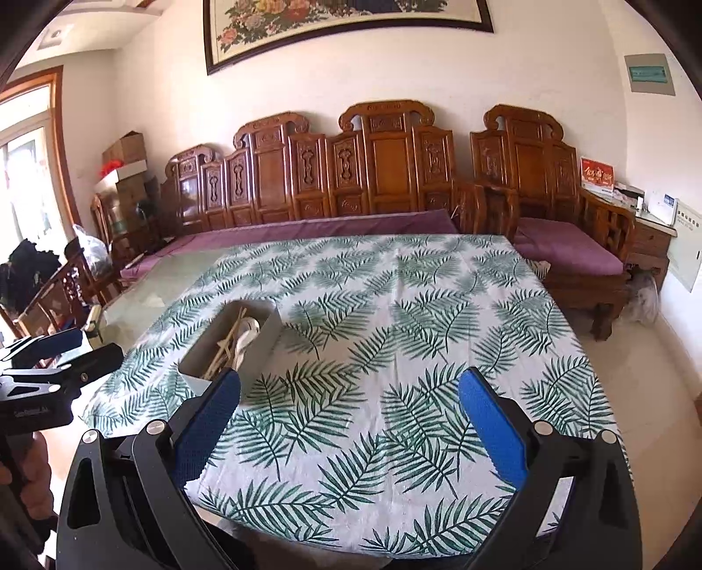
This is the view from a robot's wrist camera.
1. The spot at pixel (337, 183) — depth, in m? Round it. Number only.
1.4
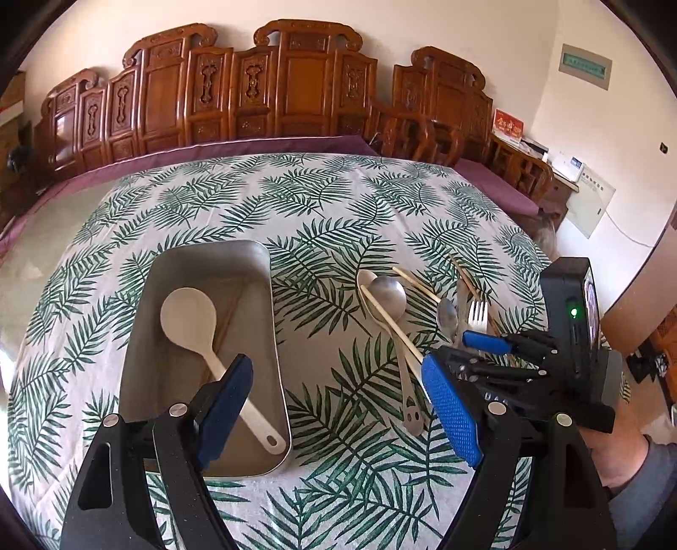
2. The spot at pixel (353, 141) — depth, in m? Round it. Number only.
1.1
